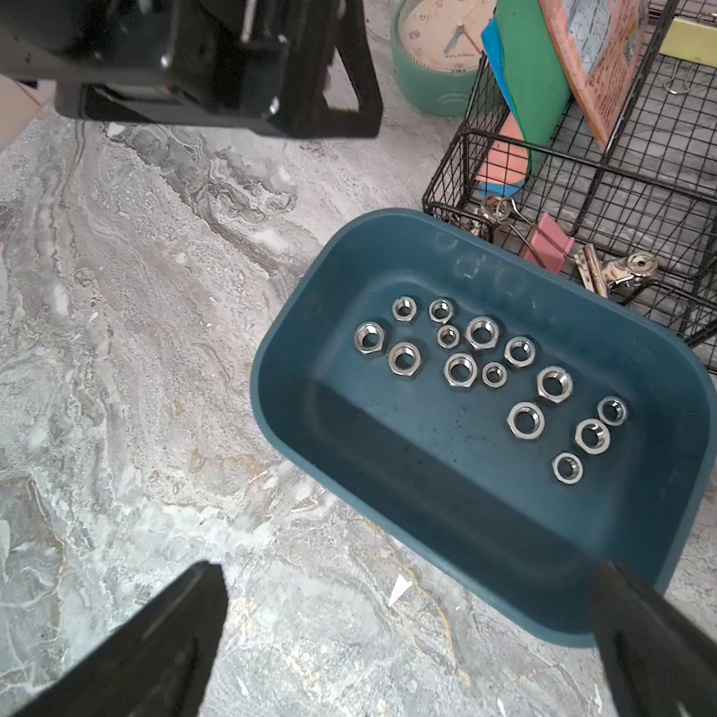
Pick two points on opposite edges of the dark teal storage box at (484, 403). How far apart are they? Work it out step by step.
True size: about 25.8 cm
Opposite edges: (302, 279), (685, 540)
Size in pixels = sqrt((685 - 302)^2 + (540 - 279)^2) = 463 px
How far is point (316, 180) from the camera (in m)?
0.36
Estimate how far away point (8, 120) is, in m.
0.44
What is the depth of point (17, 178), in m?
0.41
